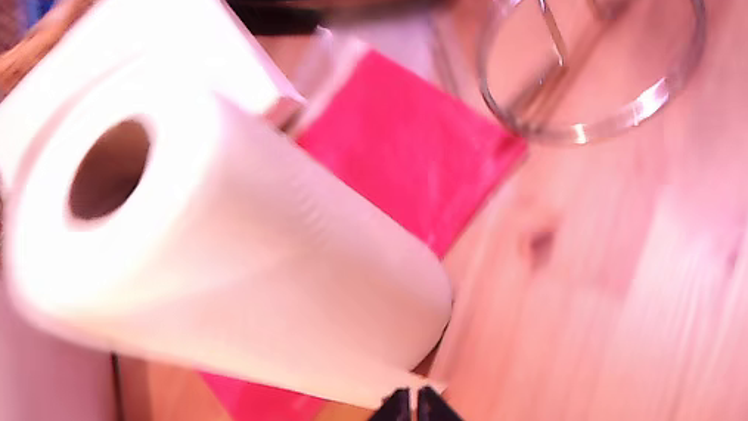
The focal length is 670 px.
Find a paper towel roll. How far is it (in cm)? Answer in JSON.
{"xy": [176, 234], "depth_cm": 22.0}
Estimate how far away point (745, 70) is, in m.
0.37
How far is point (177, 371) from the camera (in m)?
0.48
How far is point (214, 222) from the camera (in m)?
0.23
